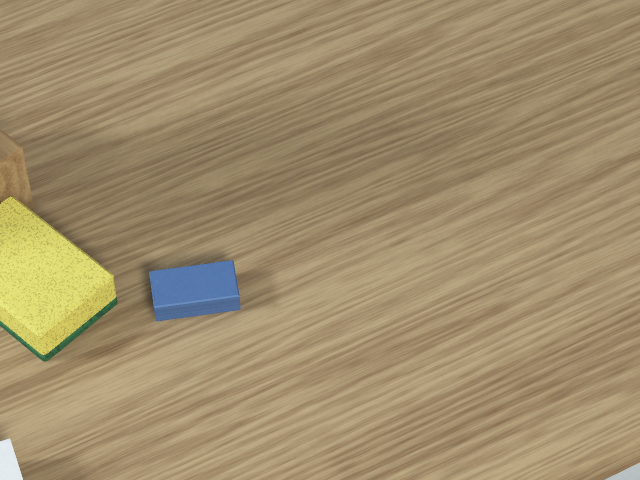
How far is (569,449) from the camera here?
109.5cm

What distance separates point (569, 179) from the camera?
3.996ft

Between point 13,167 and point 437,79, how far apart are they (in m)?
0.290

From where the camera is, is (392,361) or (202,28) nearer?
(392,361)

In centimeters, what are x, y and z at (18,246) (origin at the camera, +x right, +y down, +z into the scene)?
(-18.0, 0.4, 115.2)

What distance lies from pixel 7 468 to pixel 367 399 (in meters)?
0.210

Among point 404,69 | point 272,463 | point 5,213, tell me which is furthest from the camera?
point 404,69

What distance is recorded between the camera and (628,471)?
1.925 m

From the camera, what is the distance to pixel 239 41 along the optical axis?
1294mm

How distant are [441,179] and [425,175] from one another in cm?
1.1

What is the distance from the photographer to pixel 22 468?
3.577 ft

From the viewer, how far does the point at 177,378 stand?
112.7 centimetres

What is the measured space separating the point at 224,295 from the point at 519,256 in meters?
0.184

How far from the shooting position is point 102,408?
3.658 ft

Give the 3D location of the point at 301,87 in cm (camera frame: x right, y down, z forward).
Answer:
(-1.2, -10.0, 126.8)

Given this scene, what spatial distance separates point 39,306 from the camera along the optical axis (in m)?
1.124
